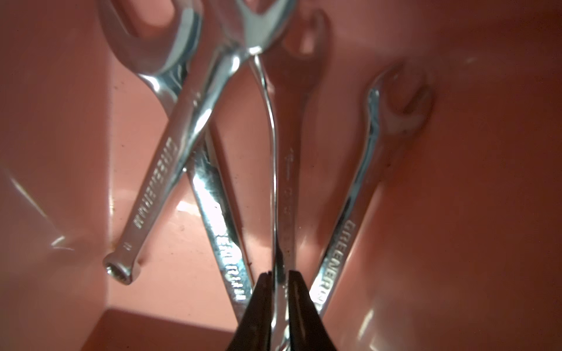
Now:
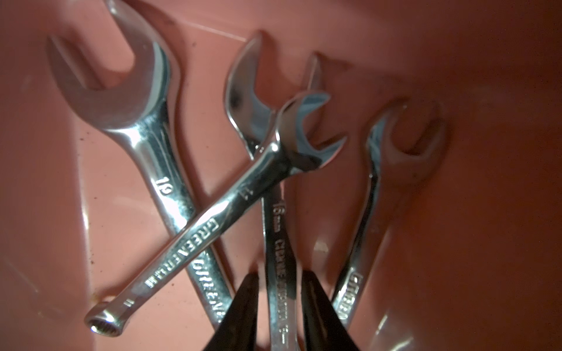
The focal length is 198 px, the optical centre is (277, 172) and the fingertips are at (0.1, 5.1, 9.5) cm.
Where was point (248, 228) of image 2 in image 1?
[259, 180]
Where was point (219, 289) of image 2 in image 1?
[229, 235]
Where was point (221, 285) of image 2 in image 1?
[231, 231]
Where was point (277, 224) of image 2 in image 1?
[286, 174]
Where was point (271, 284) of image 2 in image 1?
[277, 232]
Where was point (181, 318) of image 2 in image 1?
[192, 268]
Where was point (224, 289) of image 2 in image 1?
[233, 234]
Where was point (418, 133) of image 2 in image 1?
[408, 98]
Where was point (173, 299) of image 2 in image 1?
[186, 248]
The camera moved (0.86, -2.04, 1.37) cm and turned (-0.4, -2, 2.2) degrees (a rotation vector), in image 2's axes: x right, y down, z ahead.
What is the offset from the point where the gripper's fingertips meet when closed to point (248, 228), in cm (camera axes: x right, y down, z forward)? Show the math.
In image 1: (259, 180)
Lens distortion: small
With the camera's turn undone = (259, 180) rotated by (0.4, 2, -2.2) degrees = (266, 179)
Disparity in y = 179 - 228 = -49 px
Pixels from centre = 179 - 172 = 7 px
Depth = (focal length * move down - pixels from centre * move ahead) / disparity = (198 * (-2.04) - 7 * 1.37) / (-49) = (-403.92 - 9.59) / (-49) = -413.51 / (-49) = 8.4 cm
Right of the camera: about -1.3 cm
Down from the camera: about 2.2 cm
From the fingertips = (right, down, depth) - fingertips = (-1.3, 2.2, 8.4) - (0.1, 5.1, 9.5) = (-1.4, -2.9, -1.1) cm
Between the fingers? no
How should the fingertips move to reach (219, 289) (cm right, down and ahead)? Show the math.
In image 1: (229, 235)
Lens distortion: small
With the camera's turn undone = (229, 235) rotated by (0.4, 2, -2.2) degrees = (239, 235)
Disparity in y = 235 - 289 = -54 px
Pixels from centre = 235 - 172 = 63 px
Depth = (focal length * move down - pixels from centre * move ahead) / disparity = (198 * (-2.04) - 63 * 1.37) / (-54) = (-403.92 - 86.31) / (-54) = -490.23 / (-54) = 9.1 cm
Right of the camera: about -2.7 cm
Down from the camera: about 5.0 cm
From the fingertips = (right, down, depth) - fingertips = (-2.7, 5.0, 9.1) - (0.1, 5.1, 9.5) = (-2.8, -0.1, -0.4) cm
Between the fingers? maybe
